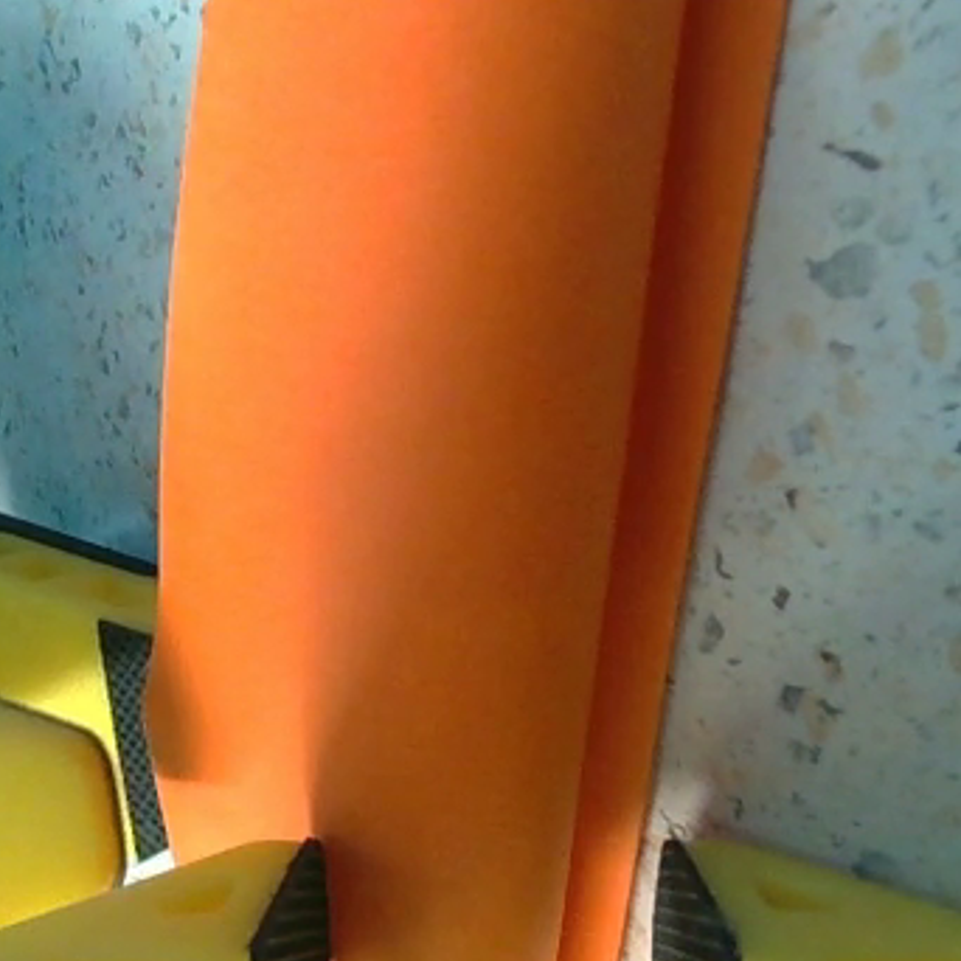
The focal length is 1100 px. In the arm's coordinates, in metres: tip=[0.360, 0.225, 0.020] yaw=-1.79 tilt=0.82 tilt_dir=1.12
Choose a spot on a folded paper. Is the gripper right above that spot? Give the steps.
Folded paper: at (445, 361)
Spot straight below the gripper: (492, 894)
Error right in the image ≈ -0.002 m
Error up in the image ≈ 0.046 m
Image right, in the arm's axes = (cos(yaw), sin(yaw)) = (cos(-1.79), sin(-1.79)) = (-0.217, -0.976)
Image up, in the arm's axes = (-sin(yaw), cos(yaw)) = (0.976, -0.217)
Move = error right × image right + error up × image up = -0.002 × (-0.217, -0.976) + 0.046 × (0.976, -0.217) = (0.045, -0.008) m
Target = tip + move = (0.360, 0.225) + (0.045, -0.008) = (0.405, 0.217) m
Length of the move = √(0.045² + (-0.008)²) = 0.046 m
Lined up (within 0.02 m)? 0.046 ≥ 0.02, so no
